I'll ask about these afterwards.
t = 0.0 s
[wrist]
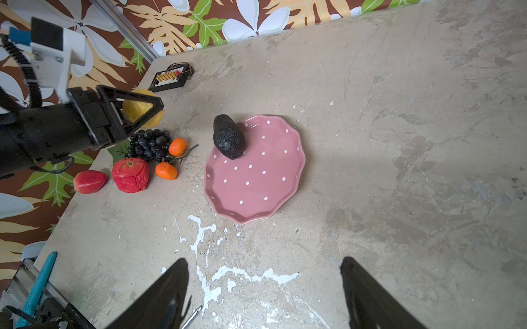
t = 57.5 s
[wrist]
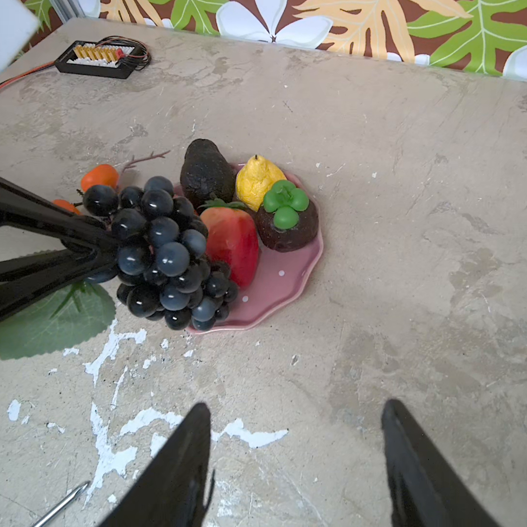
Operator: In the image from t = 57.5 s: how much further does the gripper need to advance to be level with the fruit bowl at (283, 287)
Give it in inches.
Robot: approximately 8.1 in
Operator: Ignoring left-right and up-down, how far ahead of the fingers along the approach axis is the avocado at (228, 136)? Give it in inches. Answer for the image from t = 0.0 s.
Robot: approximately 9.8 in
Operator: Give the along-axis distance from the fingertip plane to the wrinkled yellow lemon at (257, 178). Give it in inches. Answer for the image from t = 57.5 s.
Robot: approximately 10.3 in
